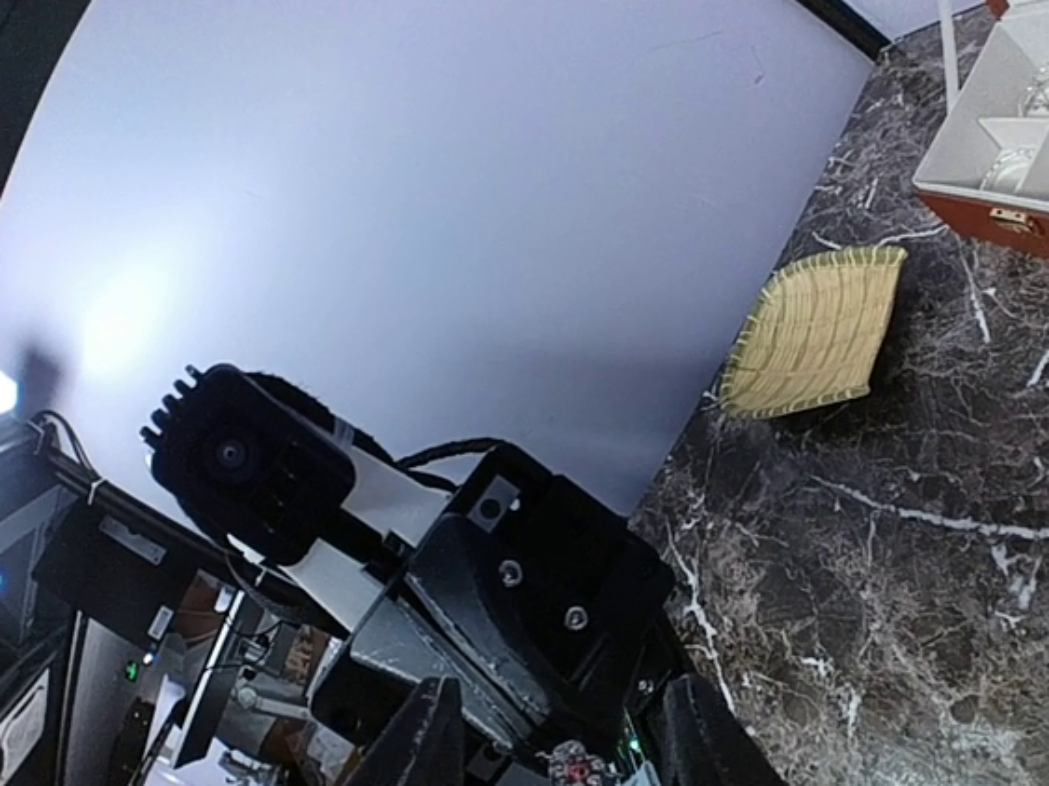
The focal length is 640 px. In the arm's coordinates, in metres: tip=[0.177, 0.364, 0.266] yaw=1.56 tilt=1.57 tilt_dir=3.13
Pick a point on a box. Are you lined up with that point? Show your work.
Box: pixel (1048, 164)
Where the gripper would land if lowered vertically: (595, 716)
Offset right in the picture ≈ 0.233 m
Offset up in the picture ≈ 0.288 m
Picture right, in the arm's axes = (cos(yaw), sin(yaw)) = (cos(1.56), sin(1.56)) = (0.011, 1.000)
Picture up, in the arm's axes = (-sin(yaw), cos(yaw)) = (-1.000, 0.011)
Move = offset right * picture right + offset up * picture up = 0.233 * (0.011, 1.000) + 0.288 * (-1.000, 0.011) = (-0.285, 0.236) m
Target = tip + move = (0.177, 0.364) + (-0.285, 0.236) = (-0.108, 0.600) m
Distance to move = sqrt((-0.285)^2 + 0.236^2) = 0.370 m
Lined up (within 0.02 m)? 0.370 >= 0.02, so no
